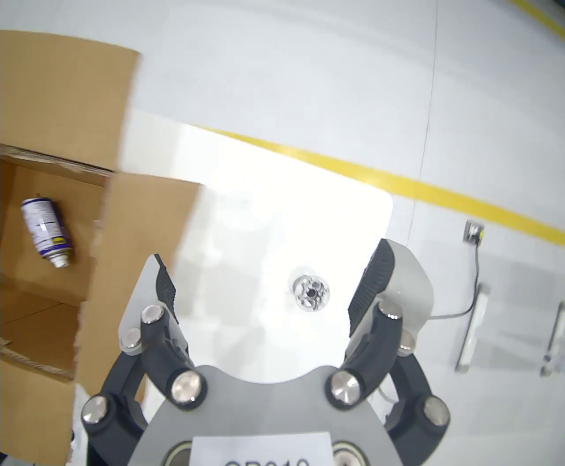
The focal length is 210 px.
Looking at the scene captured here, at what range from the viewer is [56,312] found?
323mm

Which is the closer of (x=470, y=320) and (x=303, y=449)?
(x=303, y=449)

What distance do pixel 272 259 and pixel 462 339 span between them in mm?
1262

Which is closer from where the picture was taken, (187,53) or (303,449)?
(303,449)

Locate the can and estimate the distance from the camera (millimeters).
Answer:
(46, 231), 318 millimeters

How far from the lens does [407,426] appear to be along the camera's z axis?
0.198 feet

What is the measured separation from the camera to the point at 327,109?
103.1 cm

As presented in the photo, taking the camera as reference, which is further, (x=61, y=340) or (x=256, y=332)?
(x=256, y=332)

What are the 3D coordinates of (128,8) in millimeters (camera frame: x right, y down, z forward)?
(-736, -1116, 962)

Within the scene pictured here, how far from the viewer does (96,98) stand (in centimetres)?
20.1

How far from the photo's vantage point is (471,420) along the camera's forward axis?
40.33 inches

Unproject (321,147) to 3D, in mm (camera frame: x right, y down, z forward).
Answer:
(220, -393, 1024)

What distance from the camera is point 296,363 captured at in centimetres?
38.6

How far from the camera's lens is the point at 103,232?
21.5 cm

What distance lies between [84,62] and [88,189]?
8.83 inches

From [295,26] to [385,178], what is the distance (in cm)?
90.2

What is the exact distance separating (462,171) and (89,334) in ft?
5.035

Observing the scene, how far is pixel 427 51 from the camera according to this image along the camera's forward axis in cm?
109.1
